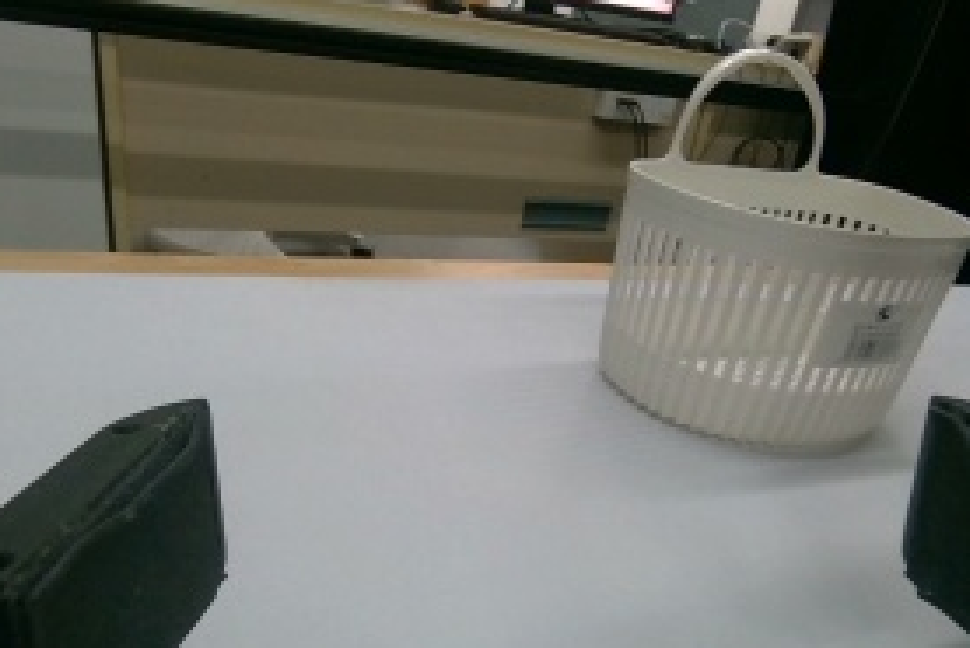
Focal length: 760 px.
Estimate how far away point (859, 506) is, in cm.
30.2
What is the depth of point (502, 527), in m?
0.259
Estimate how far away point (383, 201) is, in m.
1.512
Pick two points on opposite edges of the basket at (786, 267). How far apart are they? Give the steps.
Physical size ≈ 14.1 cm
Edges: (628, 188), (923, 335)
Apparent size = sqrt((923 - 628)^2 + (335 - 188)^2) = 330 px
